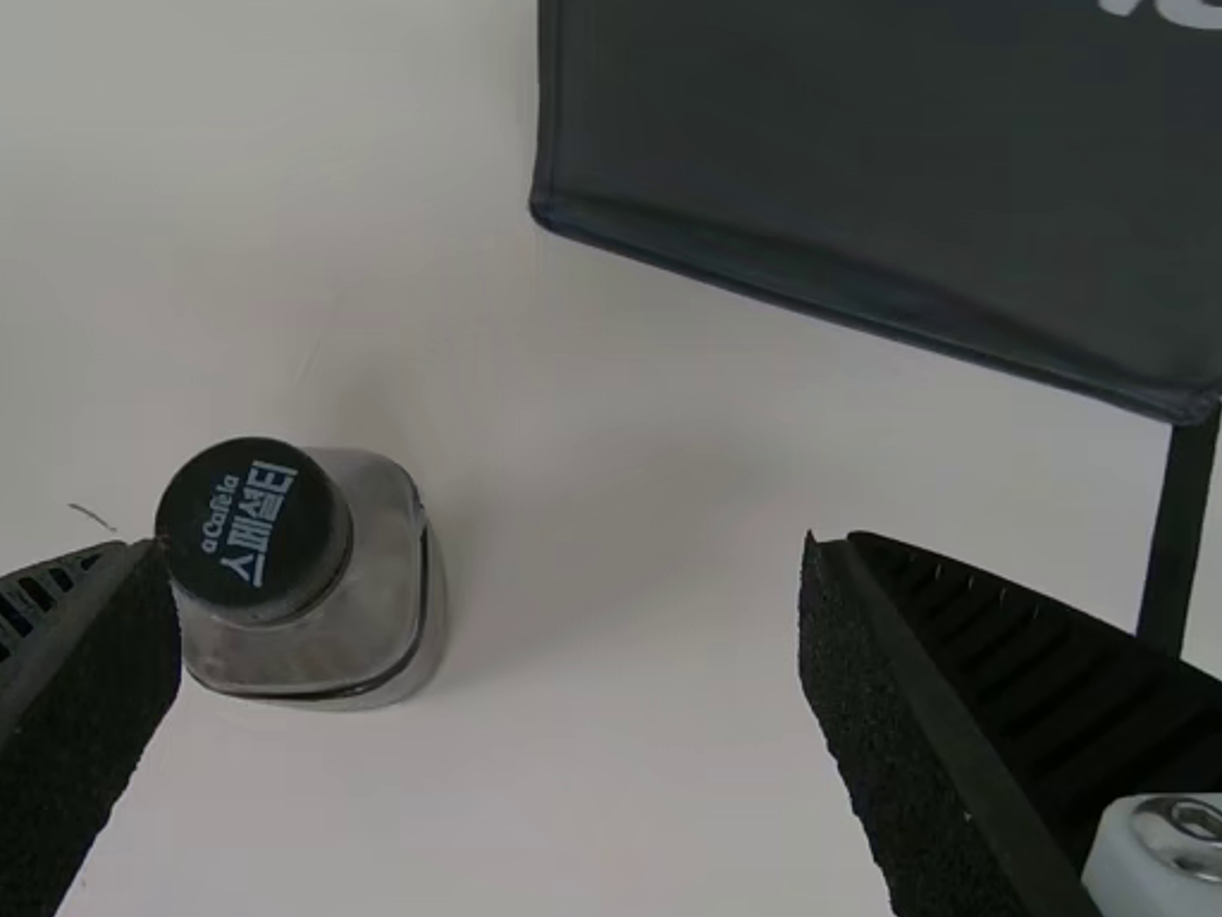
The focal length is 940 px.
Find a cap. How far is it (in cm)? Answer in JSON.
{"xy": [254, 521], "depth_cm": 19.8}
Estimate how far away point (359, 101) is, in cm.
42.1
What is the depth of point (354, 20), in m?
0.433
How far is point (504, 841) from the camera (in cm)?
33.4
